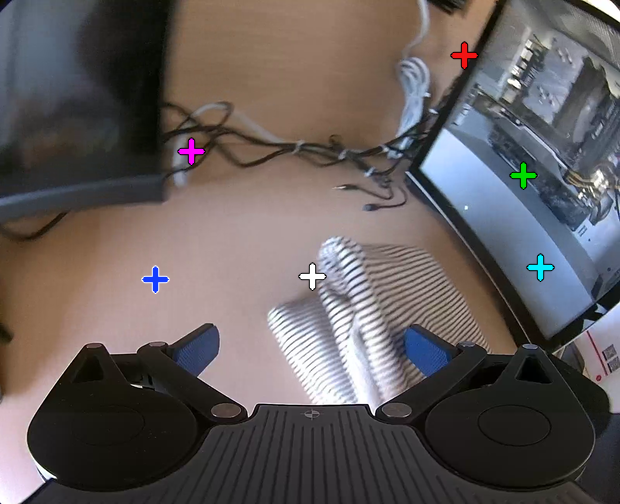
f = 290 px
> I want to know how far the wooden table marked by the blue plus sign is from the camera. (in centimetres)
21.2 cm
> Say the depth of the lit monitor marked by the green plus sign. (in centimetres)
30.8 cm
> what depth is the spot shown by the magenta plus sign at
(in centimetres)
31.9 cm
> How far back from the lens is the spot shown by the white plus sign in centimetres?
26.5 cm
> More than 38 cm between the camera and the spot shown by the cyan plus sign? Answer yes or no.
No
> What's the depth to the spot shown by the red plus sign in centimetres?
33.8 cm
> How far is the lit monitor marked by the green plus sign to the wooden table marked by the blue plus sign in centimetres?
45.2 cm
